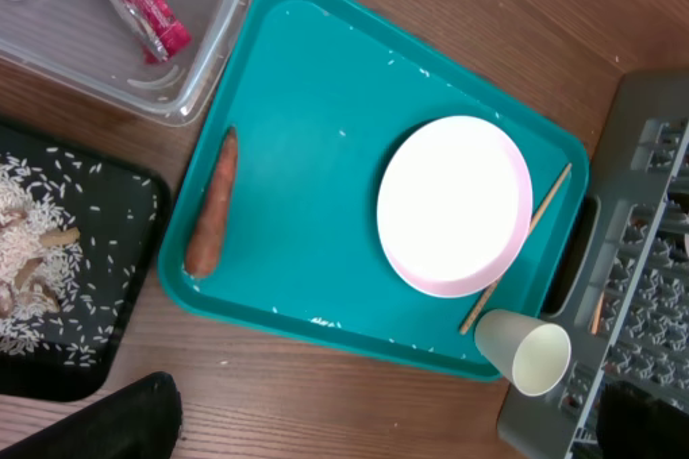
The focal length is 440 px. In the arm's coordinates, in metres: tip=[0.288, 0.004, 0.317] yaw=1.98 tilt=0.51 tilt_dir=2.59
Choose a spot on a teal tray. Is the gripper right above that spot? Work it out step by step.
Teal tray: pixel (337, 83)
Where the gripper would land: (237, 221)
Gap right in the picture ≈ 0.092 m
Gap up in the picture ≈ 0.124 m
Picture right, in the arm's axes = (cos(yaw), sin(yaw)) = (cos(1.98), sin(1.98)) = (-0.398, 0.917)
Picture up, in the arm's axes = (-sin(yaw), cos(yaw)) = (-0.917, -0.398)
Move = gap right · picture right + gap up · picture up = 0.092 · (-0.398, 0.917) + 0.124 · (-0.917, -0.398) = (-0.150, 0.035) m
Goal = tip + move = (0.288, 0.004) + (-0.150, 0.035) = (0.138, 0.039) m
Length of the move = √((-0.150)² + 0.035²) = 0.154 m
Lined up (within 0.02 m)? 0.154 ≥ 0.02, so no
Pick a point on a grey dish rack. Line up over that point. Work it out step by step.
Grey dish rack: pixel (636, 269)
Where the gripper would land: (237, 221)
Gap right in the picture ≈ 0.385 m
Gap up in the picture ≈ -0.055 m
Picture right, in the arm's axes = (cos(yaw), sin(yaw)) = (cos(1.98), sin(1.98)) = (-0.398, 0.917)
Picture up, in the arm's axes = (-sin(yaw), cos(yaw)) = (-0.917, -0.398)
Move = gap right · picture right + gap up · picture up = 0.385 · (-0.398, 0.917) + (-0.055) · (-0.917, -0.398) = (-0.103, 0.375) m
Goal = tip + move = (0.288, 0.004) + (-0.103, 0.375) = (0.185, 0.379) m
Length of the move = √((-0.103)² + 0.375²) = 0.389 m
Lined up already (within 0.02 m)? 0.389 ≥ 0.02, so no
